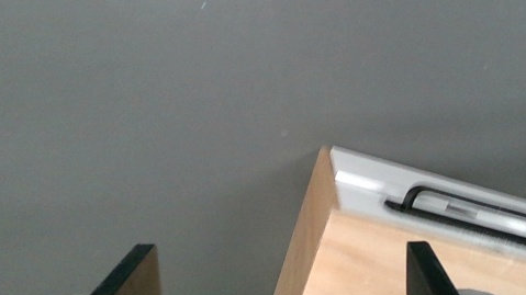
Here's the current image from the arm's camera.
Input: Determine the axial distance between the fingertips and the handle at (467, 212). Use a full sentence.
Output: In the pointing direction, the distance still to close between the jaws and the handle at (467, 212) is 12.0 inches.
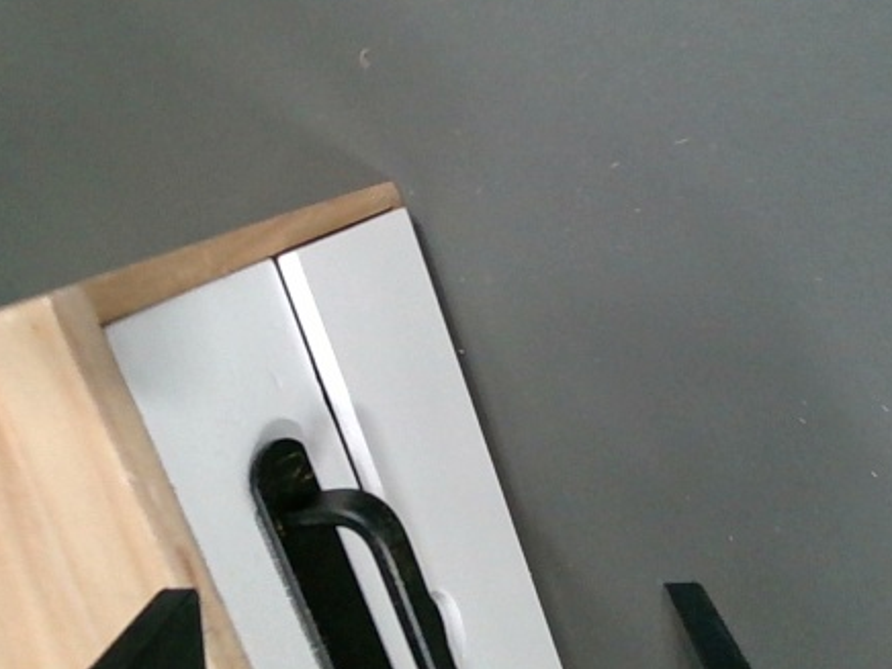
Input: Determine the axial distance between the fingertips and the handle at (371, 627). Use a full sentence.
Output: In the pointing direction, the distance still to close between the jaws and the handle at (371, 627) is 4.0 inches.
